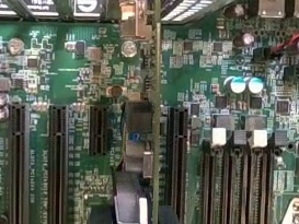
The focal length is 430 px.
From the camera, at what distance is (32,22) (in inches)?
8.54

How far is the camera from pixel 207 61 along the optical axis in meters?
0.231

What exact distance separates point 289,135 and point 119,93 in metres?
0.095

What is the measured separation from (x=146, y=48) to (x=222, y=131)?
5.7cm

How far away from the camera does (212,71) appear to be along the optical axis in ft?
0.761

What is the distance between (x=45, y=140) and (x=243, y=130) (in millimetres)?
100

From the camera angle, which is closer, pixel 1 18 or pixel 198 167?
pixel 1 18

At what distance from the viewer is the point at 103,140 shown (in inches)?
8.72

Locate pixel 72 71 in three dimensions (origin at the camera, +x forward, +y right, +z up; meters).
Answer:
(0.222, -0.040, 0.021)

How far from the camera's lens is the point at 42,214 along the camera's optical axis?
222 millimetres

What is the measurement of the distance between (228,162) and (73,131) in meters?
0.082

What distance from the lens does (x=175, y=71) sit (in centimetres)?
22.9

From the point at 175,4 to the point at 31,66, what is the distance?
8.7 centimetres

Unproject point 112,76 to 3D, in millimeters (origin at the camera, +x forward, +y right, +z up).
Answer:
(225, -20, 18)

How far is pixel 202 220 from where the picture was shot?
23.4 cm

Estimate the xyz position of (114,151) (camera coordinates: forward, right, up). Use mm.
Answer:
(227, -19, -21)

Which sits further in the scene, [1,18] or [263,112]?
[263,112]

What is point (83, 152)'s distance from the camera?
225 mm

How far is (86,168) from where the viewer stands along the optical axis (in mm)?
225

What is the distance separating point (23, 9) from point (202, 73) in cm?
9.7
